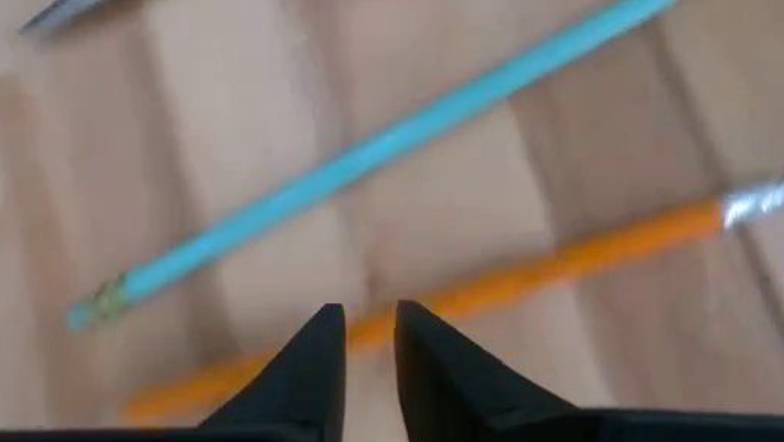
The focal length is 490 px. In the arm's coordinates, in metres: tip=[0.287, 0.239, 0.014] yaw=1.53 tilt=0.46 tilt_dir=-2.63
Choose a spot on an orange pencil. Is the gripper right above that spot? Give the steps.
Orange pencil: pixel (687, 223)
Where the gripper would land: (380, 310)
Error right in the image: about 0.072 m
Error up in the image: about 0.022 m
Image right, in the arm's axes = (cos(yaw), sin(yaw)) = (cos(1.53), sin(1.53)) = (0.041, 0.999)
Image up, in the arm's axes = (-sin(yaw), cos(yaw)) = (-0.999, 0.041)
Move = error right * image right + error up * image up = 0.072 * (0.041, 0.999) + 0.022 * (-0.999, 0.041) = (-0.019, 0.073) m
New position = tip + move = (0.287, 0.239) + (-0.019, 0.073) = (0.268, 0.312) m
Distance to move = sqrt((-0.019)^2 + 0.073^2) = 0.075 m
Lined up (within 0.02 m)? 0.075 >= 0.02, so no
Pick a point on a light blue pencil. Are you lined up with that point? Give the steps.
Light blue pencil: pixel (647, 2)
Where the gripper would land: (380, 310)
Error right in the image: about 0.064 m
Error up in the image: about 0.076 m
Image right, in the arm's axes = (cos(yaw), sin(yaw)) = (cos(1.53), sin(1.53)) = (0.041, 0.999)
Image up, in the arm's axes = (-sin(yaw), cos(yaw)) = (-0.999, 0.041)
Move = error right * image right + error up * image up = 0.064 * (0.041, 0.999) + 0.076 * (-0.999, 0.041) = (-0.073, 0.067) m
New position = tip + move = (0.287, 0.239) + (-0.073, 0.067) = (0.214, 0.306) m
Distance to move = sqrt((-0.073)^2 + 0.067^2) = 0.099 m
Lined up (within 0.02 m)? 0.099 >= 0.02, so no
